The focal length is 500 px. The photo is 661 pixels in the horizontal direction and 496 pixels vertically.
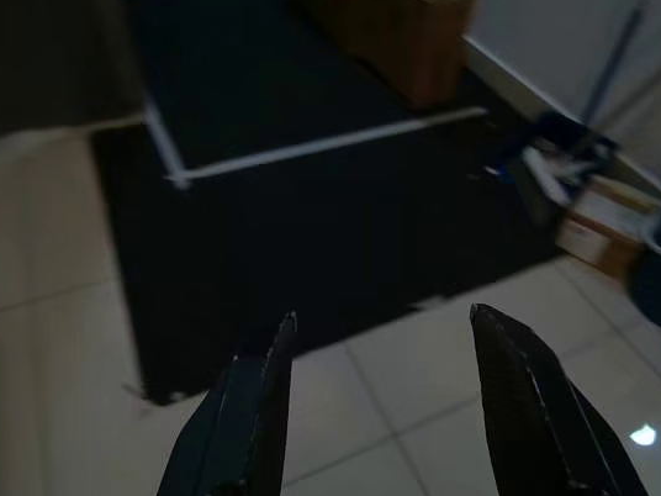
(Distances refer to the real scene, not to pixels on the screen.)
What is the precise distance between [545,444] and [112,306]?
101.0cm

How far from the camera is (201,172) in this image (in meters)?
1.234

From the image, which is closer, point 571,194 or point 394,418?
point 394,418

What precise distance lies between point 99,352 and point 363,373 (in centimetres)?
47.8

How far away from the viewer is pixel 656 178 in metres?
1.189

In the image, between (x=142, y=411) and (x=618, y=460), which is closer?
(x=618, y=460)

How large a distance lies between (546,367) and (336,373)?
85.4cm

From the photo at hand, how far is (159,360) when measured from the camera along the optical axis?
0.906 meters

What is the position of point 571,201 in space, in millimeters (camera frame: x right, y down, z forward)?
(533, -102, 1100)

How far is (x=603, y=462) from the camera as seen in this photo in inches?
2.60

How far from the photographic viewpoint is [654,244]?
96.5cm

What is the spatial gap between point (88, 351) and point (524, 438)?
3.183 ft

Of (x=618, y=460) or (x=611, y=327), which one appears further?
(x=611, y=327)

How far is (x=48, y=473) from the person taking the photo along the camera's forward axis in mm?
799

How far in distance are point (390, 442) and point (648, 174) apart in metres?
0.912

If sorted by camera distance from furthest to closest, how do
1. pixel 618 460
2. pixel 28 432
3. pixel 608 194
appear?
pixel 608 194
pixel 28 432
pixel 618 460

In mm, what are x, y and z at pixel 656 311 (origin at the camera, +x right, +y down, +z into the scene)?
(662, 129, 999)

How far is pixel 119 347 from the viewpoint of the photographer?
92.0 cm

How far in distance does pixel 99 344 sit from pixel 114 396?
109mm

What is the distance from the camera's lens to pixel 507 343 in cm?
8.9

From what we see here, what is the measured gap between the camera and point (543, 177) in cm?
117.7

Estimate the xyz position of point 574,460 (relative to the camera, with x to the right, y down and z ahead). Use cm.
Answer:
(3.3, 2.9, 6.7)

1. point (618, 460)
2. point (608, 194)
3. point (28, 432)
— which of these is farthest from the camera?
point (608, 194)
